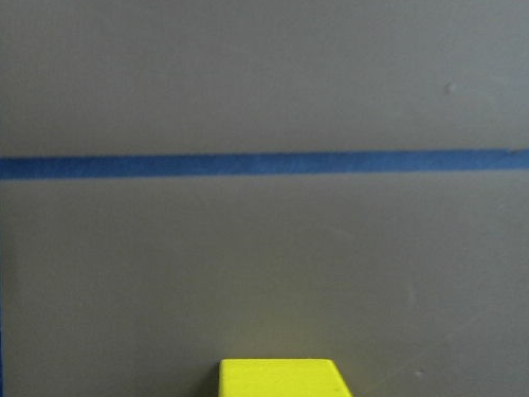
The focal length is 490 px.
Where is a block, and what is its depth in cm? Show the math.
Position in the image: (262, 391)
Edges: (219, 392), (349, 392)
Apparent size = 349 - 219 = 130 px
Physical size ≈ 4.5 cm
Depth = focal length × physical size / apparent size = 490 × 4.5 / 130 = 17.0 cm
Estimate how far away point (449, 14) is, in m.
0.202
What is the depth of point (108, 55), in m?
0.196
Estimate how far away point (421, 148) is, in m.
0.203
